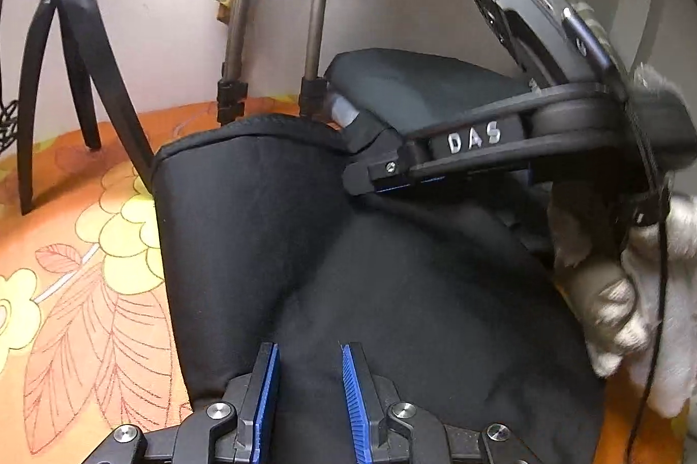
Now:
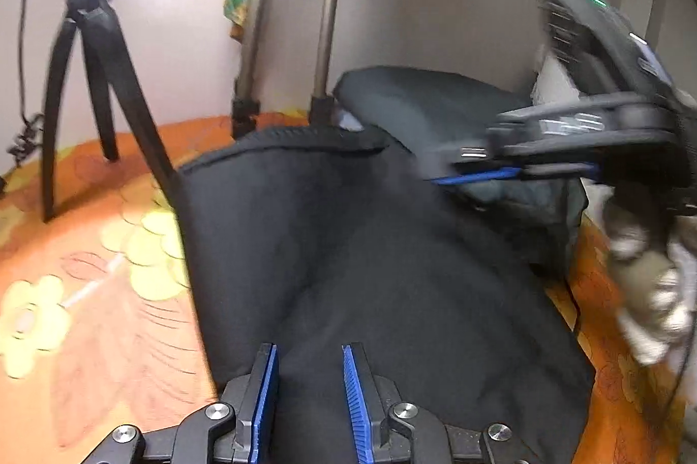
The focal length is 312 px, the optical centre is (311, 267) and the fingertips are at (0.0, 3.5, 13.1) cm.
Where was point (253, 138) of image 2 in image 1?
[238, 124]
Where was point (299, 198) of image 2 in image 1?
[286, 187]
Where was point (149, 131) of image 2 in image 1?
[129, 117]
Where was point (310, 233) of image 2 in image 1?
[300, 224]
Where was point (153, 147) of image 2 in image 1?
[131, 133]
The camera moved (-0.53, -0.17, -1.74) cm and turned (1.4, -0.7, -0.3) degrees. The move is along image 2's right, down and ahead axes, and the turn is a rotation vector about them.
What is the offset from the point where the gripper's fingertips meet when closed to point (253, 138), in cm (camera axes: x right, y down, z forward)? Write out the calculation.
Match in image 1: (238, 124)
Lens distortion: too large to triangulate
Depth ≈ 18.4 cm
Right of the camera ≈ -3.7 cm
Down from the camera ≈ -8.2 cm
From the fingertips = (right, down, depth) - fingertips = (-3.7, -8.2, 18.4) - (0.0, 3.5, 13.1) = (-3.7, -11.7, 5.3) cm
Between the fingers? no
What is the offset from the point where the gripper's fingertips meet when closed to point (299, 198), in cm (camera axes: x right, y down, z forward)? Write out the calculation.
Match in image 1: (286, 187)
Lens distortion: small
With the camera's turn undone = (286, 187) rotated by (-1.4, 0.7, 0.3) degrees = (290, 195)
Parallax in x = 290 - 299 = -9 px, too small to triangulate
Depth ≈ 17.0 cm
Right of the camera = (x - centre x) · depth / focal length = (299 - 311) · 17.0 / 312 = -0.7 cm
Down from the camera = (y - centre y) · depth / focal length = (198 - 267) · 17.0 / 312 = -3.8 cm
From the fingertips = (right, down, depth) - fingertips = (-0.7, -3.8, 17.0) - (0.0, 3.5, 13.1) = (-0.7, -7.3, 3.9) cm
Between the fingers? no
